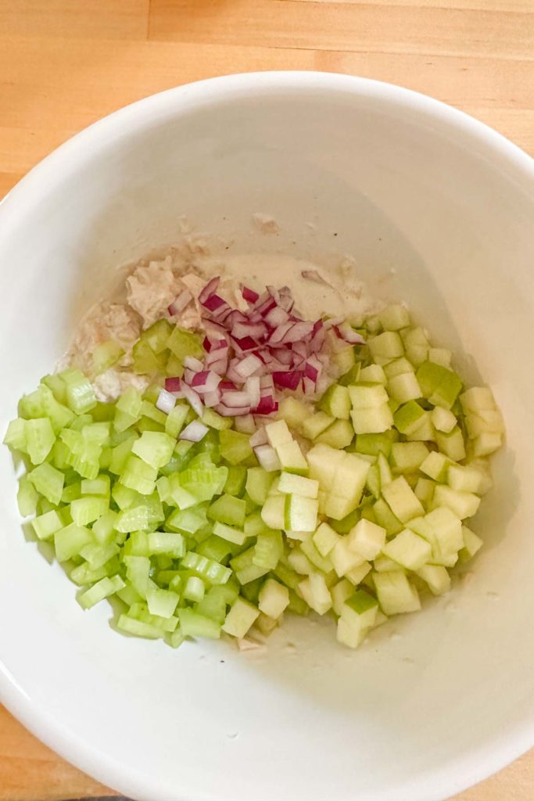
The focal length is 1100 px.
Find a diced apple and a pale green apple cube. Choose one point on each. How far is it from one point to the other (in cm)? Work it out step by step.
Diced apple: at (396, 593), depth ≈ 31.0 cm
Pale green apple cube: at (456, 501), depth ≈ 31.1 cm
Offset across the image ≈ 3.1 cm
Depth offset = 31.1 - 31.0 = 0.1 cm
Total distance = √(offset across the image² + depth offset²) = √(3.1² + 0.1²) = 3.1 cm
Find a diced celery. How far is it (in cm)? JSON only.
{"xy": [206, 568], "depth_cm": 31.2}
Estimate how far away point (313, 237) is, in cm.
33.1
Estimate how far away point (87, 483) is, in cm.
30.9
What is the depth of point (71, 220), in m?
0.295
